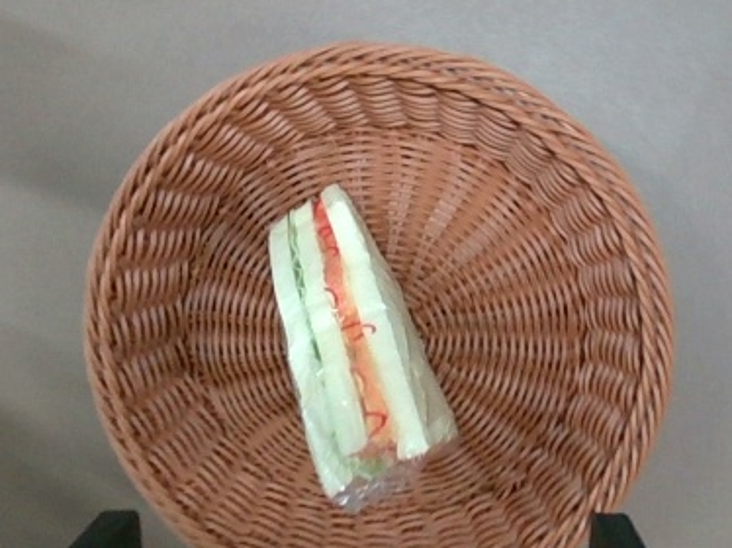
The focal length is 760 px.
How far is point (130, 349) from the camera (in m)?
0.396
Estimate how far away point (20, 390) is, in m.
0.448
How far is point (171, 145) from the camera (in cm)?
35.9
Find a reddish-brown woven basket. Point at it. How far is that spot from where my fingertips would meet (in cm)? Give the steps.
Where the fingertips would meet: at (371, 523), depth ≈ 16.3 cm
Reddish-brown woven basket: at (511, 229), depth ≈ 40.1 cm
Forward = object depth - fingertip depth = 40.1 - 16.3 = 23.8 cm
Right of the fingertips ≈ 5.6 cm
Down from the fingertips ≈ -7.9 cm
Straight-line distance = √(forward² + right² + down²) = √(23.8² + 5.6² + (-7.9)²) = 25.7 cm
